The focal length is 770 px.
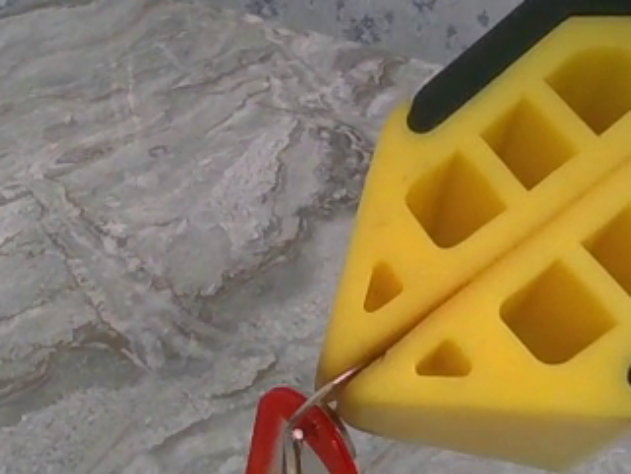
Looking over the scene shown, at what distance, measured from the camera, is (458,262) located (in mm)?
98

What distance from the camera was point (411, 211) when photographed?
105 mm

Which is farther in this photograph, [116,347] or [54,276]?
[54,276]

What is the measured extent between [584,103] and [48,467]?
30.2 centimetres

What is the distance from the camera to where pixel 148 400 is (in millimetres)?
368

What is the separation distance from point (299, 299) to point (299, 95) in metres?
0.23

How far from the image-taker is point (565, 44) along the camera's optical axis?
10.2cm

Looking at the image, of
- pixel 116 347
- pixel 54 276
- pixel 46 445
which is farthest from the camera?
pixel 54 276

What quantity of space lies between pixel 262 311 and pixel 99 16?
1.347 ft

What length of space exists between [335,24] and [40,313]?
48.2cm

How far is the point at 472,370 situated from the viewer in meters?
0.10

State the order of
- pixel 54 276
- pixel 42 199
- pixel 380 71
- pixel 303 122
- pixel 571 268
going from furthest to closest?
pixel 380 71
pixel 303 122
pixel 42 199
pixel 54 276
pixel 571 268

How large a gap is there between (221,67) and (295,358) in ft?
1.05

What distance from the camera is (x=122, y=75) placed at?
2.026 ft

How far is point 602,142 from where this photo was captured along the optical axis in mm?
98

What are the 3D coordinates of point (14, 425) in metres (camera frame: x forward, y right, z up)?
(0.352, -0.140, -0.088)

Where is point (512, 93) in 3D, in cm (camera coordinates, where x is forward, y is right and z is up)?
(10.2, 2.6, 1.9)

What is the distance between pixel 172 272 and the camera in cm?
43.8

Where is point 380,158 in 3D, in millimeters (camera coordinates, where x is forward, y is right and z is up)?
(104, 9, 11)

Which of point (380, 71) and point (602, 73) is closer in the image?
point (602, 73)

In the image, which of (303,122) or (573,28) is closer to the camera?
(573,28)

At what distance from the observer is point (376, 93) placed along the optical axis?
61.3 centimetres

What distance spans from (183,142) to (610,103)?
462 mm
